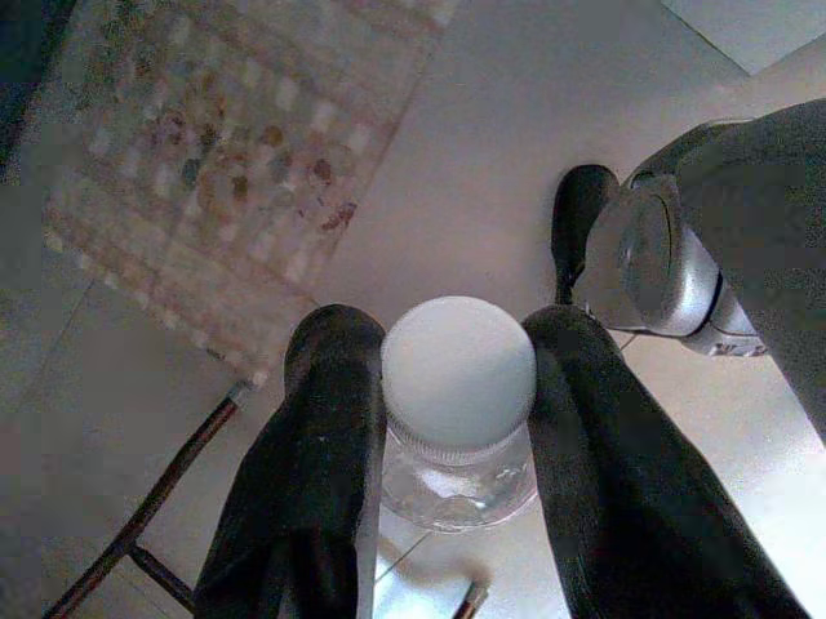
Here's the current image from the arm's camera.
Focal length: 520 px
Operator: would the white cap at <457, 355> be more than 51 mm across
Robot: No.
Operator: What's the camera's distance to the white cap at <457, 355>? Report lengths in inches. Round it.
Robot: 3 in or so.
